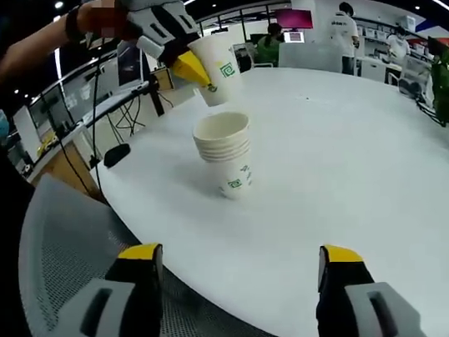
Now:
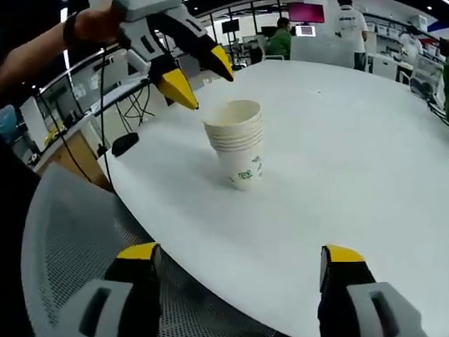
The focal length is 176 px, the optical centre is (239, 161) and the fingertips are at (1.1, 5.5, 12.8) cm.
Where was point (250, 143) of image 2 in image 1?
[237, 152]
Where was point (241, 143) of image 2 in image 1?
[229, 152]
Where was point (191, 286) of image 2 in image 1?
[187, 296]
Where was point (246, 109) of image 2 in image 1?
[233, 122]
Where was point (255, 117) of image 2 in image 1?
[243, 130]
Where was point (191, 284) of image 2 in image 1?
[187, 294]
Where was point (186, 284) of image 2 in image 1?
[182, 293]
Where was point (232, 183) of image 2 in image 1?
[222, 192]
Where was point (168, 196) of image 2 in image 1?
[159, 205]
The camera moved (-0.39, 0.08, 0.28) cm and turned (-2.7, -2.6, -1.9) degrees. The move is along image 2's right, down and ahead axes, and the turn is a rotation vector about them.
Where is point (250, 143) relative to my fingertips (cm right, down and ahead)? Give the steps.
In image 1: (237, 152)
Lens distortion: small
With the camera's turn undone = (237, 152) rotated by (2.7, 2.6, 1.9) degrees = (245, 144)
Parallax in x = 245 - 250 = -5 px, too small to triangulate
Estimated depth ~ 20.5 cm
Right of the camera = (x - centre x) * depth / focal length = (250 - 239) * 20.5 / 176 = 1.3 cm
Down from the camera = (y - centre y) * depth / focal length = (143 - 161) * 20.5 / 176 = -2.1 cm
From the fingertips = (right, down, depth) - fingertips = (1.3, -2.1, 20.5) - (1.1, 5.5, 12.8) = (0.2, -7.6, 7.7) cm
Between the fingers? no
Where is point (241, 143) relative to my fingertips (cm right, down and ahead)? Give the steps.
In image 1: (229, 152)
Lens distortion: small
With the camera's turn undone = (229, 152) rotated by (2.7, 2.6, 1.9) degrees = (237, 143)
Parallax in x = 237 - 241 = -4 px, too small to triangulate
Estimated depth ~ 20.2 cm
Right of the camera = (x - centre x) * depth / focal length = (241 - 239) * 20.2 / 176 = 0.2 cm
Down from the camera = (y - centre y) * depth / focal length = (143 - 161) * 20.2 / 176 = -2.1 cm
From the fingertips = (right, down, depth) - fingertips = (0.2, -2.1, 20.2) - (1.1, 5.5, 12.8) = (-0.9, -7.6, 7.4) cm
Between the fingers? no
